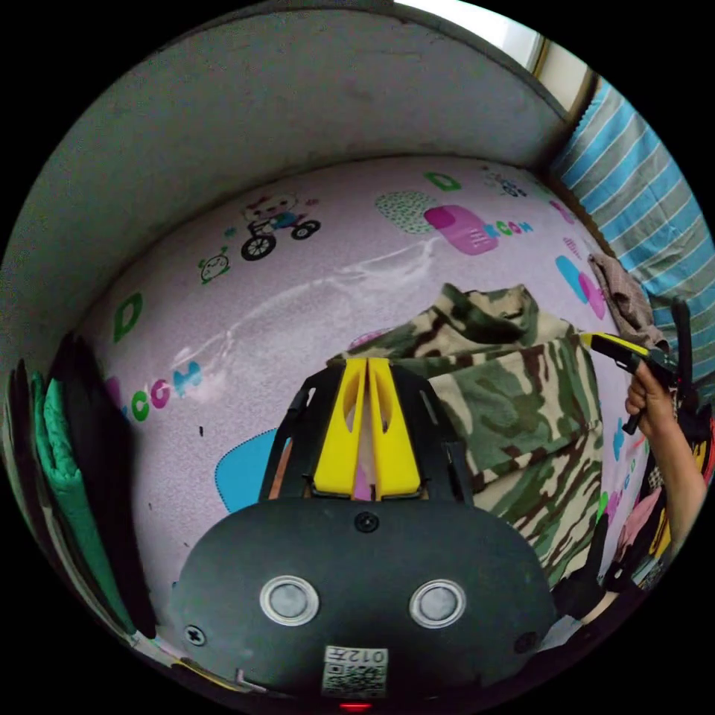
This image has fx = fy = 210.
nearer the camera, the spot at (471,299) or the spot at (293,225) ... the spot at (471,299)
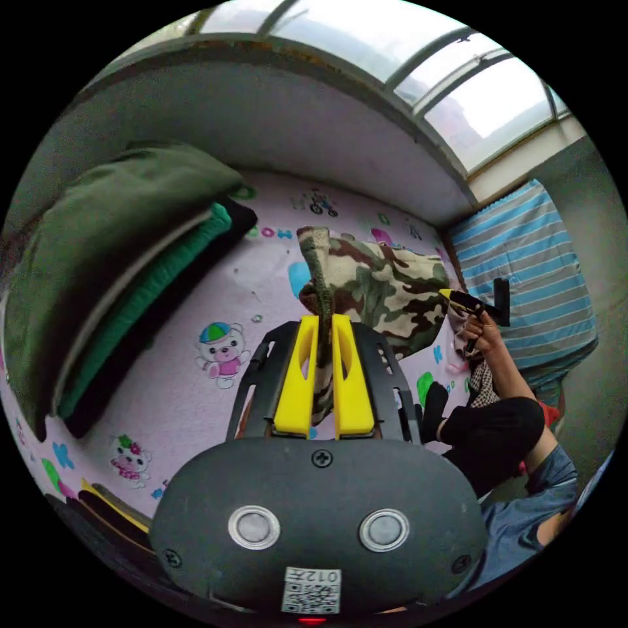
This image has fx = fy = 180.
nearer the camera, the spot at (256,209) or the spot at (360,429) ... the spot at (360,429)
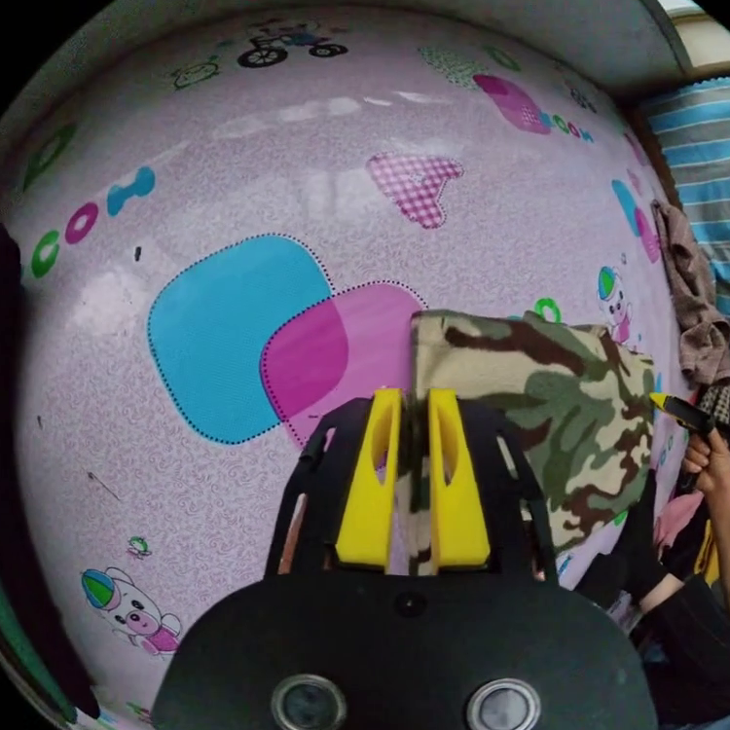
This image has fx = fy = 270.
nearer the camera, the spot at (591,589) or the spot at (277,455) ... the spot at (277,455)
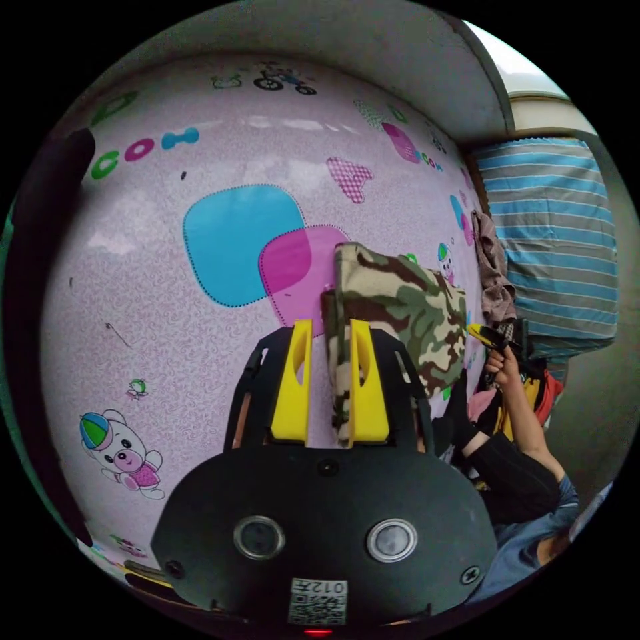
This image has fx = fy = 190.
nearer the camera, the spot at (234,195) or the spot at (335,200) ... the spot at (234,195)
